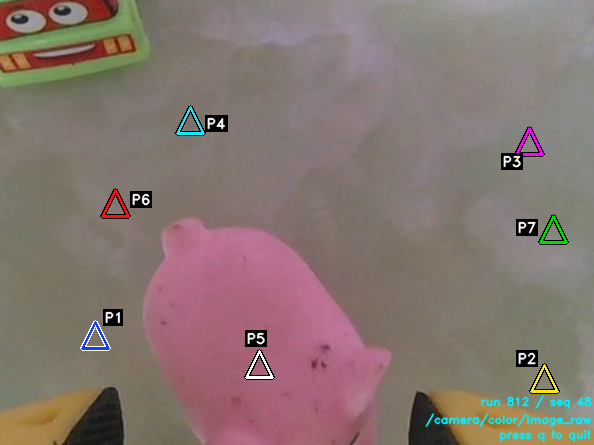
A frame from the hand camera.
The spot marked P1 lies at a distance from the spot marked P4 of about 46 millimetres.
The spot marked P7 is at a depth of 119 millimetres.
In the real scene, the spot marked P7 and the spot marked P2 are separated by 29 millimetres, point to point.
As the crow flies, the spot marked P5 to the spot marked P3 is 73 millimetres.
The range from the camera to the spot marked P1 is 110 millimetres.
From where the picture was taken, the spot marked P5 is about 87 millimetres away.
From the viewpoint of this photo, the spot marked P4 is 115 millimetres away.
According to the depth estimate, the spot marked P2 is 116 millimetres from the camera.
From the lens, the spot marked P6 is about 112 millimetres away.
